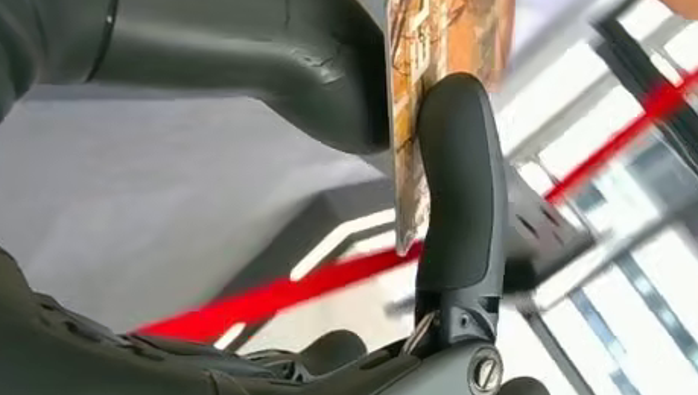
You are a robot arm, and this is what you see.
### Could you check which is nearer to the camera, the spot at pixel (31, 143) or the spot at pixel (265, 146)? Tell me briefly.
The spot at pixel (31, 143), I think.

### Could you check which is nearer to the camera, the spot at pixel (6, 146) or the spot at pixel (245, 119)? Tell me briefly.
The spot at pixel (6, 146), I think.

### Checking: how far is the spot at pixel (133, 154) from my camera right now? No need to be exact. Answer in a sentence.
Its depth is about 2.1m.

